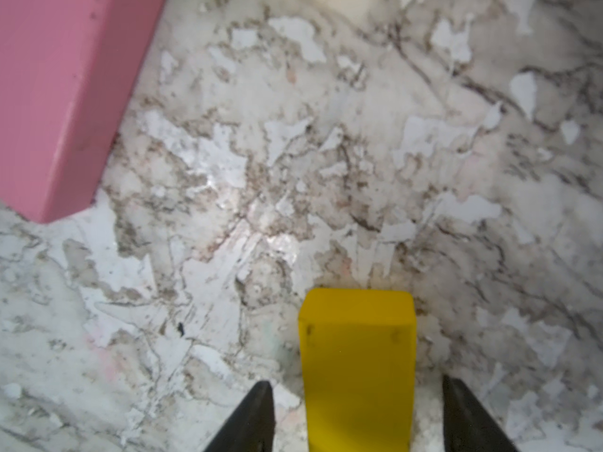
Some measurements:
Does the pink block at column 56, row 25 appear on the right-hand side relative to the gripper? (Y/N) Answer: N.
Quick one: in the hand's frame, is the pink block up or down from the tool line, and how far (cm)? Positive means down. Answer: -9.2
How far should I advance the hand so its fingertips are level with the pink block (cm)? Answer: 1.2
